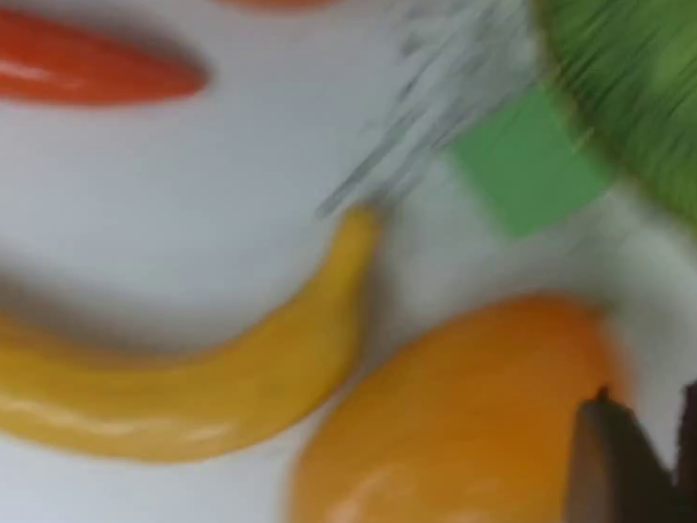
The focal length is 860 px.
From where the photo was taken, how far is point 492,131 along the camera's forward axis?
0.241 metres

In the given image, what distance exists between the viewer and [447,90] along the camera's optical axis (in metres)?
0.276

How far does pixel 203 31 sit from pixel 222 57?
0.034 ft

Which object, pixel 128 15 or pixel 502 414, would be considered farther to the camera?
pixel 128 15

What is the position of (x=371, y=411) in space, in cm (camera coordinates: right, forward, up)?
(0.7, 25.3, -4.4)

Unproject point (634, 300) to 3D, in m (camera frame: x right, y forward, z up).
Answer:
(0.091, 0.277, -0.012)

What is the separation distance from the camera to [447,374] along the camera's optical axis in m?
0.247

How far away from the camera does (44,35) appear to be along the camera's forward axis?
0.261m

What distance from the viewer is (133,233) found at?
0.927 ft

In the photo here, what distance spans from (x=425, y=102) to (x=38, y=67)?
0.120m

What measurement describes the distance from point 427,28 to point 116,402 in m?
0.151

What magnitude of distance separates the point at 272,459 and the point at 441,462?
0.070m

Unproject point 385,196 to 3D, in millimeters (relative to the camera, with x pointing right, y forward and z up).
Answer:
(12, 278, 21)

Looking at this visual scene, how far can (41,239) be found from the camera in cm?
28.4

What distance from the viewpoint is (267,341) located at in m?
0.259

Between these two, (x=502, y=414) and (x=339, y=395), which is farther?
(x=339, y=395)

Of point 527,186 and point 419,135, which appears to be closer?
point 527,186

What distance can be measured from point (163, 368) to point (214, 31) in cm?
11.0

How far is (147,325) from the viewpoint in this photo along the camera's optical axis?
28.4 cm

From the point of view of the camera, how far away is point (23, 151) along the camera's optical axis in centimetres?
28.2

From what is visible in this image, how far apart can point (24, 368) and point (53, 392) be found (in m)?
0.011
